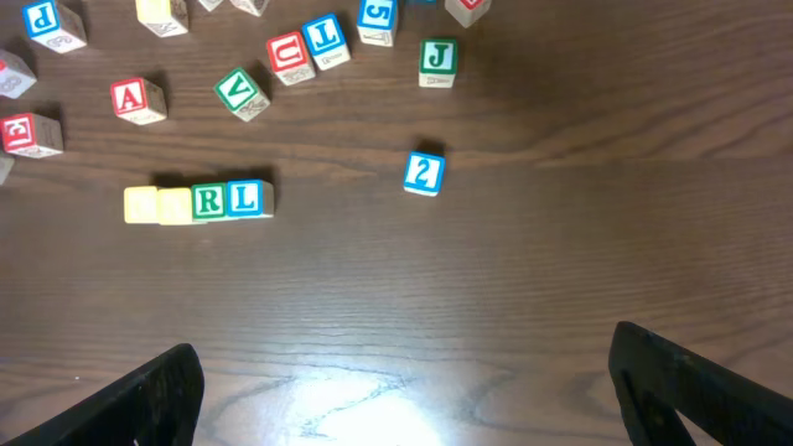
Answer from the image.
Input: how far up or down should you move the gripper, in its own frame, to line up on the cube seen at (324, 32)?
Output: The TCP, moving up or down in the tool frame to center on the cube seen at (324, 32), needs to go 7.5 centimetres up.
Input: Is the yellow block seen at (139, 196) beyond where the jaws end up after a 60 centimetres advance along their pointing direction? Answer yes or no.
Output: no
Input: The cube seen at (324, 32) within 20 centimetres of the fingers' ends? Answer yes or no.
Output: no
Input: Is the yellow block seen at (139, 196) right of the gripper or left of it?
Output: It's left for the yellow block seen at (139, 196).
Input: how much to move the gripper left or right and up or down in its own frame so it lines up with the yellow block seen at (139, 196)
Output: Move 21.9 centimetres to the left and 5.2 centimetres down.
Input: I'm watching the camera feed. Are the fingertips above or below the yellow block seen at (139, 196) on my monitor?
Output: In the photo, the fingertips are below the yellow block seen at (139, 196).
